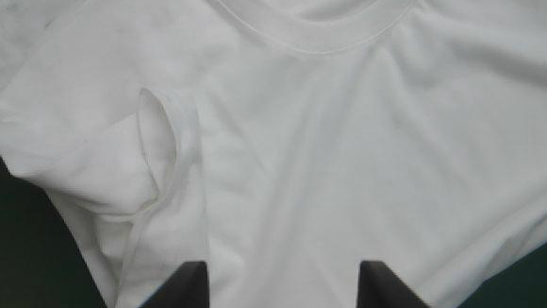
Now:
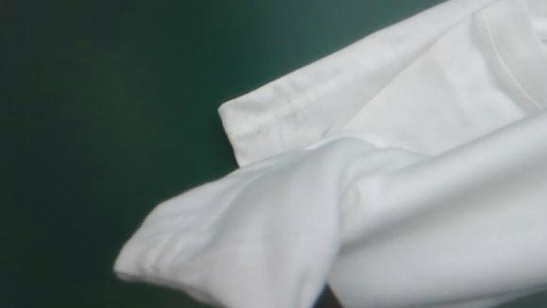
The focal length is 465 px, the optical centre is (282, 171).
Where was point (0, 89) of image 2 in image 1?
out of view
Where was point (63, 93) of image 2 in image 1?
out of view
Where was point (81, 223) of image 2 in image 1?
out of view
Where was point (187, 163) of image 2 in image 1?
out of view
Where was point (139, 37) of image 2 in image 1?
out of view
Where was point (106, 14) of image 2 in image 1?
out of view
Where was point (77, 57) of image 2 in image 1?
out of view
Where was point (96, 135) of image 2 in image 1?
out of view
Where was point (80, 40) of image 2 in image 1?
out of view
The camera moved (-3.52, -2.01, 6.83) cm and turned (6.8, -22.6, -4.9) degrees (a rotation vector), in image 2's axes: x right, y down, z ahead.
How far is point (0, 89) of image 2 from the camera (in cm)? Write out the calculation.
Same point in image 1: out of view, so can't triangulate
Depth by eye ≈ 30.3 cm
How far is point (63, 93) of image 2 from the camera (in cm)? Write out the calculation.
Same point in image 1: out of view, so can't triangulate
Depth by eye ≈ 29.3 cm
